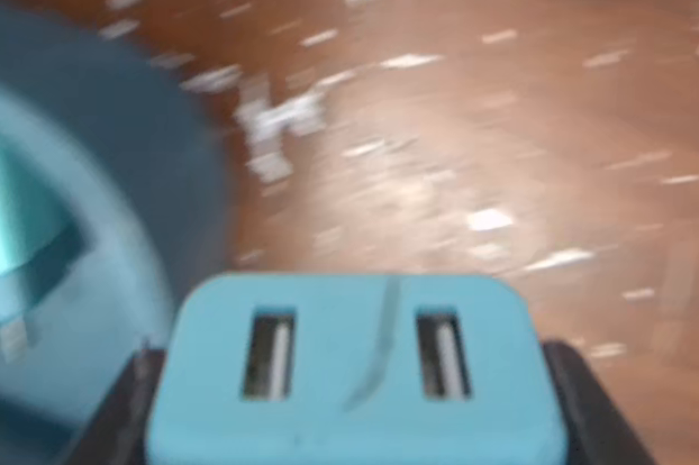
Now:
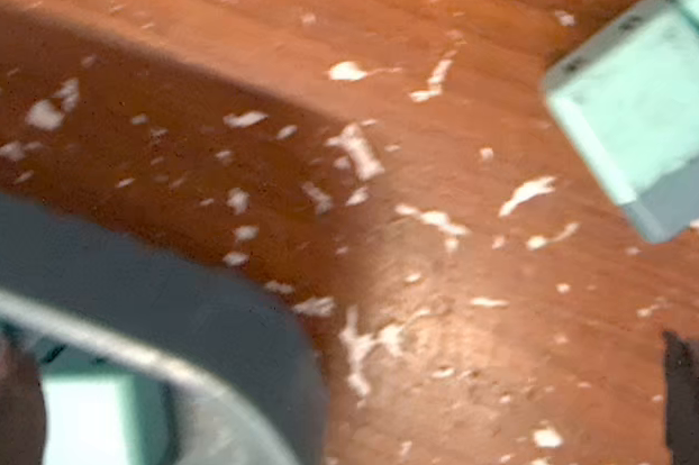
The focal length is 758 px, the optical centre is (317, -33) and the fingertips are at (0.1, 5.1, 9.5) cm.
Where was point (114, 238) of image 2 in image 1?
out of view
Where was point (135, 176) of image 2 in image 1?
out of view
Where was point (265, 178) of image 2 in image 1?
out of view
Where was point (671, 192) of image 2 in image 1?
out of view
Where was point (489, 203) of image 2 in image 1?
out of view
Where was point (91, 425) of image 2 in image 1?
out of view
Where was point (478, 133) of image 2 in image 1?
out of view
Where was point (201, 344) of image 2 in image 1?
[43, 85]
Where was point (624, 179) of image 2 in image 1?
out of view
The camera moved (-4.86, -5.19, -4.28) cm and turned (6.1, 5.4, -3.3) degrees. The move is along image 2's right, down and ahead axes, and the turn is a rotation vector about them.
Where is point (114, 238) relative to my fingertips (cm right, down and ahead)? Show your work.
Match in image 1: out of view, so can't triangulate
Estimated depth ≈ 22.3 cm
Right of the camera ≈ -6.0 cm
Down from the camera ≈ 7.5 cm
Offset = (right, down, depth) - fingertips = (-6.0, 7.5, 22.3) - (0.1, 5.1, 9.5) = (-6.1, 2.4, 12.8) cm
Between the fingers? no
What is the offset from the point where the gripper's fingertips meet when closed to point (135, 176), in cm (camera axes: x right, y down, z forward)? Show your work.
Match in image 1: out of view, so can't triangulate
Estimated depth ≈ 23.9 cm
Right of the camera ≈ -5.8 cm
Down from the camera ≈ 6.2 cm
Offset = (right, down, depth) - fingertips = (-5.8, 6.2, 23.9) - (0.1, 5.1, 9.5) = (-5.9, 1.1, 14.4) cm
Between the fingers? no
